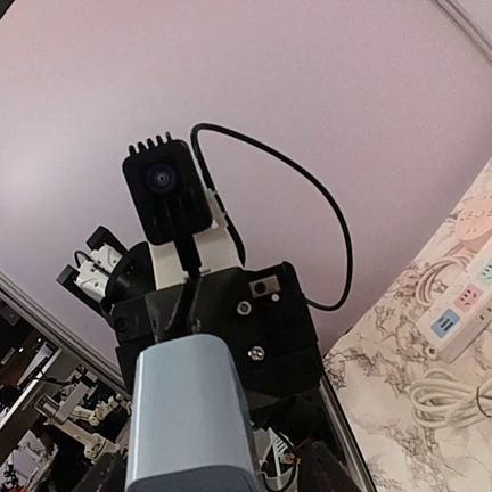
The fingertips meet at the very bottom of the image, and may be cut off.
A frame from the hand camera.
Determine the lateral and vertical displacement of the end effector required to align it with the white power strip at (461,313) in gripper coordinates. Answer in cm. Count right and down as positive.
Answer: [30, 13]
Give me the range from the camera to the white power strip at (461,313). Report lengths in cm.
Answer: 39
